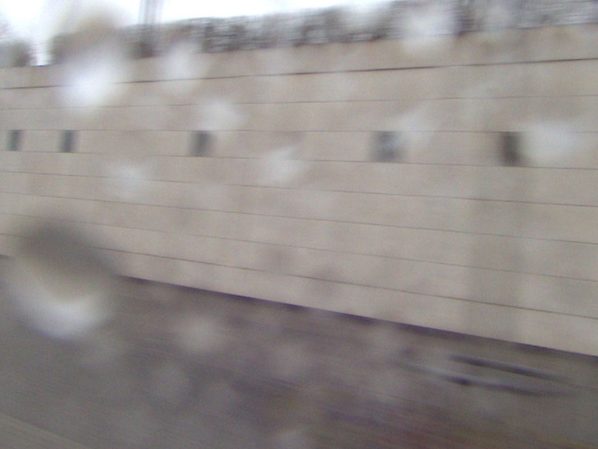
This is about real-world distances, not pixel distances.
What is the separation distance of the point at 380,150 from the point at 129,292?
19.5 ft

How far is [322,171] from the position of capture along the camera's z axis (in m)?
13.6

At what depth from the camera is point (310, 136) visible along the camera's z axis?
13.9 meters

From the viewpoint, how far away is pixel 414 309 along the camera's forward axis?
12314 mm

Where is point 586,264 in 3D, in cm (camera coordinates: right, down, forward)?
(484, 65, 1085)

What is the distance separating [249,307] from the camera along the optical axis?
13504 mm

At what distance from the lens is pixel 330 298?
522 inches

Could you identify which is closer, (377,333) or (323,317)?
(377,333)

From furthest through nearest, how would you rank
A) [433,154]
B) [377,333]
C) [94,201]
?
[94,201]
[433,154]
[377,333]

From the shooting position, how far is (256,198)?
14.4m

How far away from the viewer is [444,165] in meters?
12.3

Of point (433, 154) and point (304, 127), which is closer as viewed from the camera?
point (433, 154)

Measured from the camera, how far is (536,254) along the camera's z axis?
11276 millimetres

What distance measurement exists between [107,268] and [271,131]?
5849 millimetres

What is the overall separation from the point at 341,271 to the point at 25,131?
11.1 meters

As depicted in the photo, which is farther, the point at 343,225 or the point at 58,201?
the point at 58,201

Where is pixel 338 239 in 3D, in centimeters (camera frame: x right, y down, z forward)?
(80, 31, 1331)

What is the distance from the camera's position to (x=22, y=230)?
1863cm

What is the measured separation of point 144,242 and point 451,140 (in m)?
8.03

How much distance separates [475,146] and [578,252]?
8.46 feet

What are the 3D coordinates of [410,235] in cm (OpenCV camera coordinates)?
(216, 22, 1252)

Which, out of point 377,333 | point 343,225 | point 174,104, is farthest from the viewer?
point 174,104

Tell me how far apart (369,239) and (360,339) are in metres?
3.12
